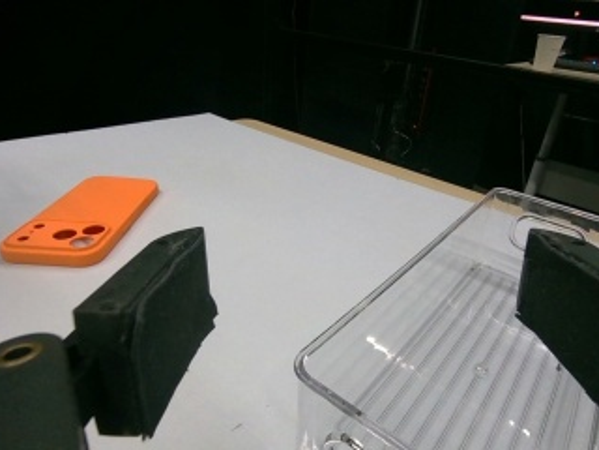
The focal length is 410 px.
**Determine the distance from the phone case at (x=79, y=222) to the spot at pixel (x=272, y=310).**
Roughly 19.0 cm.

**Tell me how far into the scene the phone case at (x=79, y=222) sits, measured from the camera.**
Roughly 35.7 cm.

**From where the camera sits, does the spot at pixel (x=274, y=274) lie nearer than the spot at pixel (x=489, y=167)? (yes/no)**
Yes.

**Looking at this photo, what's the depth of the spot at pixel (x=272, y=310)?**
Roughly 28.9 cm.

**I'd like the distance from the camera to the spot at pixel (x=40, y=306).**
Roughly 28.2 cm.

**Could you estimate how far the spot at pixel (x=467, y=150) is from the camera?**
Roughly 173.7 cm.

**Say whether the spot at pixel (x=575, y=184) is located less than 200 cm from the camera that shot this. (yes/no)**
Yes.

